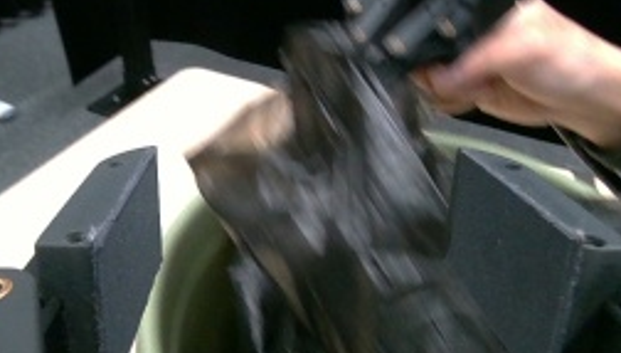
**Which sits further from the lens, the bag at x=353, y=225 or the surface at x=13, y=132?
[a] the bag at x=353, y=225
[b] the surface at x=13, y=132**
[b] the surface at x=13, y=132

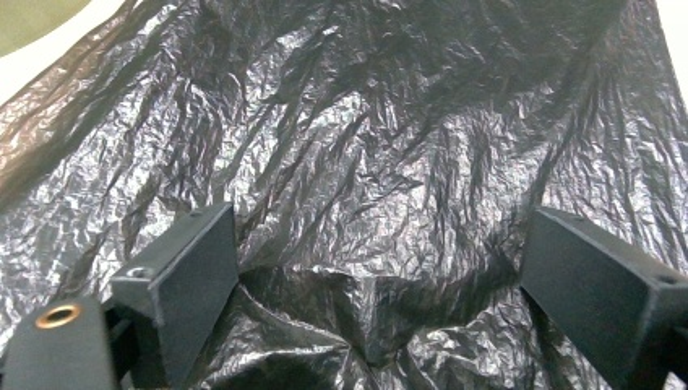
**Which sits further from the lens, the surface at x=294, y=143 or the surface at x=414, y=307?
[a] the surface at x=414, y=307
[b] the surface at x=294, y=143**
[b] the surface at x=294, y=143

